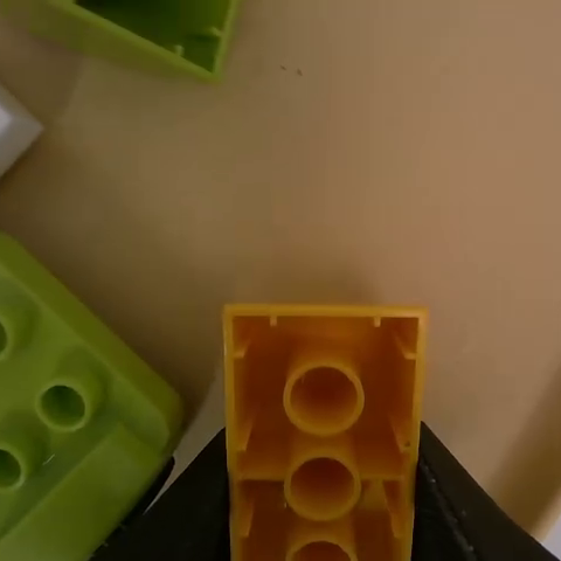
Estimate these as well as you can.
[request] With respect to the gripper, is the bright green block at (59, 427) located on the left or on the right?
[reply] left
